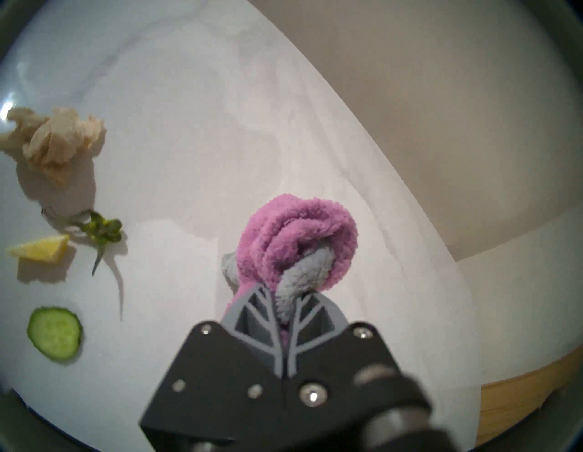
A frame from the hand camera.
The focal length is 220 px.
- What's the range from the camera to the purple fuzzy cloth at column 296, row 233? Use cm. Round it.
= 10
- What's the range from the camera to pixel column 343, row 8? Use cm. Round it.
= 57
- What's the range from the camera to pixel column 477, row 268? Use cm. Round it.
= 83
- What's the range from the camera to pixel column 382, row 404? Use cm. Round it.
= 4
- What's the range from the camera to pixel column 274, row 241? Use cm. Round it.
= 10
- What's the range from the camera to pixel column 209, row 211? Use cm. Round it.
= 18
